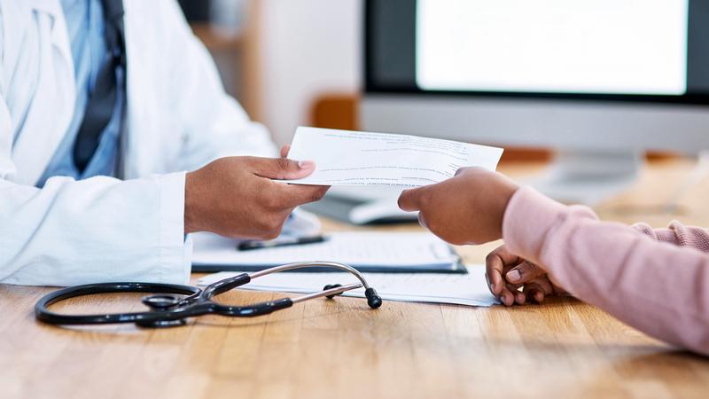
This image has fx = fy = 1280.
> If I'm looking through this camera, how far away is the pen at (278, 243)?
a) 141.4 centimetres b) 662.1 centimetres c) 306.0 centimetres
a
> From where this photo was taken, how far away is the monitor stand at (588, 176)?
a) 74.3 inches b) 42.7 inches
a
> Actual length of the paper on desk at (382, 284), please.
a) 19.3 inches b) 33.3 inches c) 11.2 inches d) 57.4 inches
c
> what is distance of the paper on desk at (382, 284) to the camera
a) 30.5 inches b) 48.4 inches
b
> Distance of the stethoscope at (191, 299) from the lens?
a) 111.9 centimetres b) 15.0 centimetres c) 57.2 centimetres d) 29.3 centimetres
a
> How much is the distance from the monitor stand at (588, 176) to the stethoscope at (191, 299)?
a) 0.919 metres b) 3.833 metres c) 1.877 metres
a
